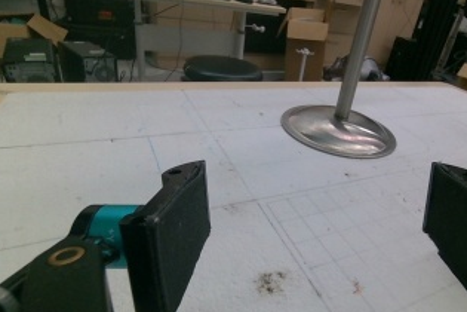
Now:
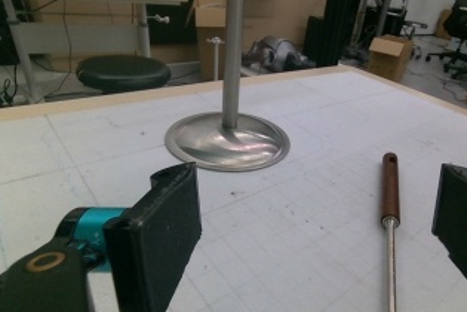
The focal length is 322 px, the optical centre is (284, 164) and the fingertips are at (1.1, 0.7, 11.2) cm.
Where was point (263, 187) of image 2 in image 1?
[374, 174]
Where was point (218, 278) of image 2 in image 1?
[341, 240]
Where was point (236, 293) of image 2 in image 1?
[358, 256]
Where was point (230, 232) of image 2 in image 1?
[348, 205]
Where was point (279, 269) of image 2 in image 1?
[397, 245]
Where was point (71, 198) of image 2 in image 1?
[210, 155]
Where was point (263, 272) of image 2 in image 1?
[382, 244]
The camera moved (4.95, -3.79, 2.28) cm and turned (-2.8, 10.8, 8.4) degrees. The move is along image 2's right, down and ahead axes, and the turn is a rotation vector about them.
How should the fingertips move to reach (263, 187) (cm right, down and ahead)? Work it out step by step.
Match in image 1: (374, 174)
Lens distortion: small
With the camera's turn undone = (374, 174) rotated by (2.8, -10.8, -8.4) degrees = (311, 150)
Shift in x = 311 - 263 = 48 px
Pixels from centre = 311 - 284 = 27 px
Depth = (focal length * move right - pixels from centre * move ahead) / shift = (322 * 4.95 - 27 * 2.28) / 48 = (1593.9 - 61.56) / 48 = 1532.34 / 48 = 31.9 cm
Right of the camera = (x - centre x) * depth / focal length = (263 - 284) * 31.9 / 322 = -2.1 cm
Down from the camera = (y - centre y) * depth / focal length = (187 - 164) * 31.9 / 322 = 2.3 cm
From the fingertips = (right, down, depth) - fingertips = (-2.1, 2.3, 31.9) - (1.1, 0.7, 11.2) = (-3.2, 1.6, 20.7) cm
Between the fingers? no
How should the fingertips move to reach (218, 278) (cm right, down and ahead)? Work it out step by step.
Match in image 1: (341, 240)
Lens distortion: small
With the camera's turn undone = (341, 240) rotated by (2.8, -10.8, -8.4) degrees = (289, 218)
Shift in x = 289 - 218 = 71 px
Pixels from centre = 289 - 284 = 5 px
Depth = (focal length * move right - pixels from centre * move ahead) / shift = (322 * 4.95 - 5 * 2.28) / 71 = (1593.9 - 11.4) / 71 = 1582.5 / 71 = 22.3 cm
Right of the camera = (x - centre x) * depth / focal length = (218 - 284) * 22.3 / 322 = -4.6 cm
Down from the camera = (y - centre y) * depth / focal length = (278 - 164) * 22.3 / 322 = 7.9 cm
From the fingertips = (right, down, depth) - fingertips = (-4.6, 7.9, 22.3) - (1.1, 0.7, 11.2) = (-5.7, 7.2, 11.1) cm
Between the fingers? no
